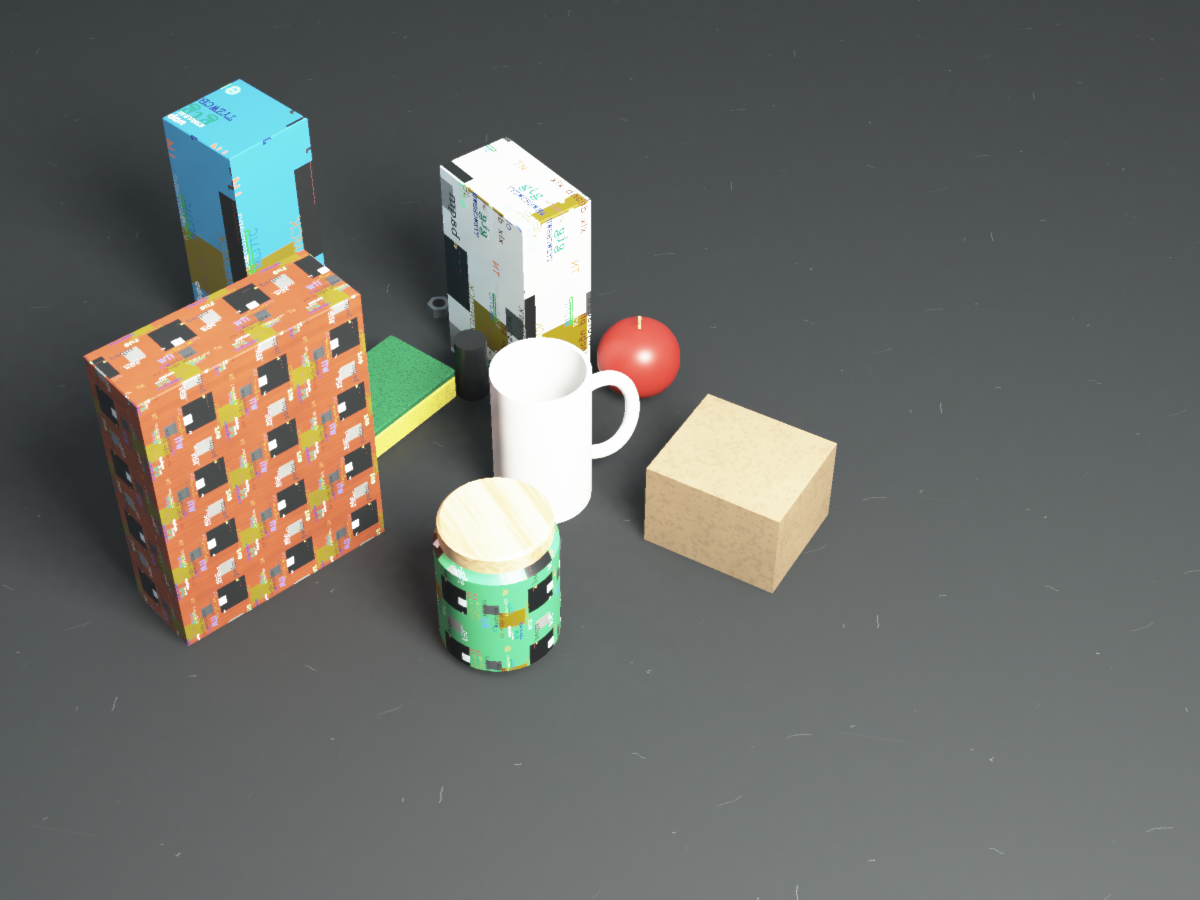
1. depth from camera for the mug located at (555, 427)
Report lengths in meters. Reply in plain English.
Roughly 1.26 metres.
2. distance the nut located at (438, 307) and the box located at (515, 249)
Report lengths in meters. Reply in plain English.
That's roughly 0.19 metres.
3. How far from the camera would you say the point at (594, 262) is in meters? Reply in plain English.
The camera is 1.54 metres from the point at (594, 262).
